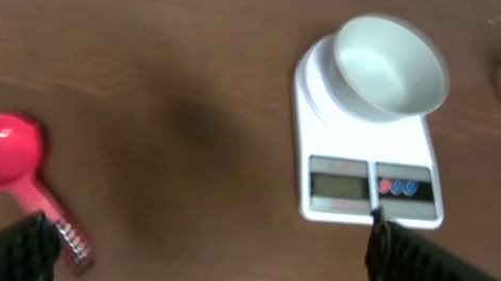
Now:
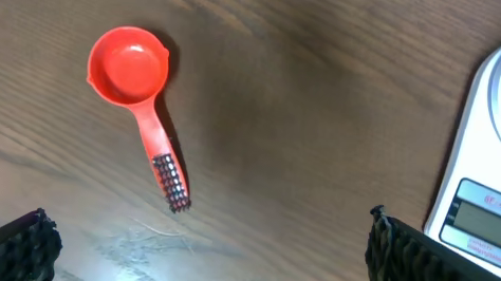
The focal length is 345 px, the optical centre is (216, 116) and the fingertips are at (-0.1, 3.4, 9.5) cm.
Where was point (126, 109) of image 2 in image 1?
[3, 192]
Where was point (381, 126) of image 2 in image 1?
[240, 140]
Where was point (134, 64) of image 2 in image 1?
[4, 148]
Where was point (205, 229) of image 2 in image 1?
out of view
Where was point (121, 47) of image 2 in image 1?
out of view
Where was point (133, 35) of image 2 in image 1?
out of view
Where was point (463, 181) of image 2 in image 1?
[311, 159]
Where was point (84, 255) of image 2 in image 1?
out of view
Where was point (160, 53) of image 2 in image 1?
[28, 132]
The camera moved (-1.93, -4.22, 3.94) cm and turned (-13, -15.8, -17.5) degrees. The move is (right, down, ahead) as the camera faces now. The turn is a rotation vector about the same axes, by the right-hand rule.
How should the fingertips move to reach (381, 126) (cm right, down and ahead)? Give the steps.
Match in image 1: (240, 140)
Lens distortion: small
With the camera's turn undone = (240, 140) rotated by (13, 15.8, 17.5) degrees = (343, 83)
Shift in y = 83 - 126 = -43 px
Pixels from centre = 83 - 116 = -33 px
Depth = (focal length × move down - pixels from centre × move ahead) / shift = (345 × (-4.22) - (-33) × 3.94) / (-43) = (-1455.9 - (-130.02)) / (-43) = -1325.88 / (-43) = 30.8 cm
Right of the camera ≈ 14.9 cm
Down from the camera ≈ 0.8 cm
From the fingertips = (right, down, depth) - fingertips = (14.9, 0.8, 30.8) - (-0.1, 3.4, 9.5) = (15.0, -2.6, 21.3) cm
Would closing now pinch that exact spot? no
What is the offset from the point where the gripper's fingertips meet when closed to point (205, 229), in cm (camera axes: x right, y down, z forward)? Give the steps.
Match in image 1: out of view, so can't triangulate
Depth ≈ 28.0 cm
Right of the camera = (x - centre x) × depth / focal length = (205 - 216) × 28.0 / 345 = -0.9 cm
Down from the camera = (y - centre y) × depth / focal length = (229 - 116) × 28.0 / 345 = 9.2 cm
From the fingertips = (right, down, depth) - fingertips = (-0.9, 9.2, 28.0) - (-0.1, 3.4, 9.5) = (-0.8, 5.8, 18.5) cm
Would closing now pinch that exact spot? no
